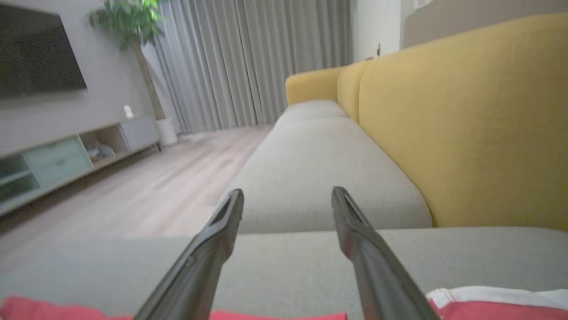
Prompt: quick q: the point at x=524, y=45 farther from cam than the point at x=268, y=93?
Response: No

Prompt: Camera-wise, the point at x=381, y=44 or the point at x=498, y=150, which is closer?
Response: The point at x=498, y=150

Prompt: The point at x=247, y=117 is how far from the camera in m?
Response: Roughly 3.65m

